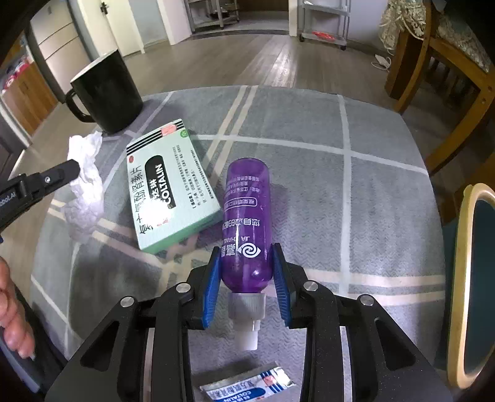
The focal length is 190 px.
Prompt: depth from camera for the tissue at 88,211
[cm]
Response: 11.1 centimeters

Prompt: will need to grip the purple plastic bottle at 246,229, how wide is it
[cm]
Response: 2.8 centimeters

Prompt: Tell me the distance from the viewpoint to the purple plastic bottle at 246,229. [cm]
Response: 10.9 centimeters

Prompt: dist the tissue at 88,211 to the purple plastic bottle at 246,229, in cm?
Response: 12.5 centimeters

